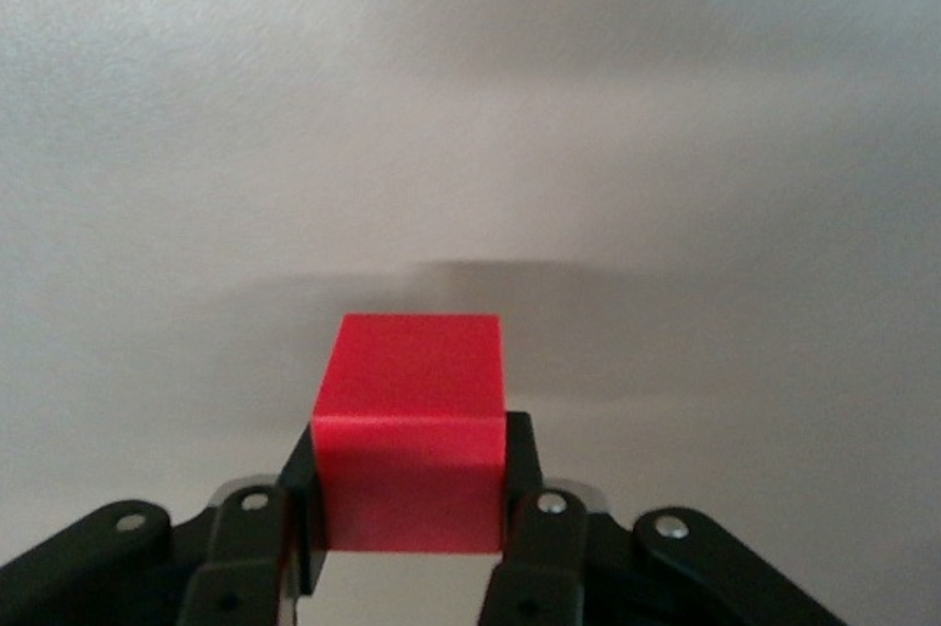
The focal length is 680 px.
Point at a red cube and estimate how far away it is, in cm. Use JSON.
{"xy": [408, 415], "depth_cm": 12.3}
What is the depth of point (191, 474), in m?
0.19
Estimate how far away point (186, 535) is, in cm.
11.6
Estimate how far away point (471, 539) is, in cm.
13.1
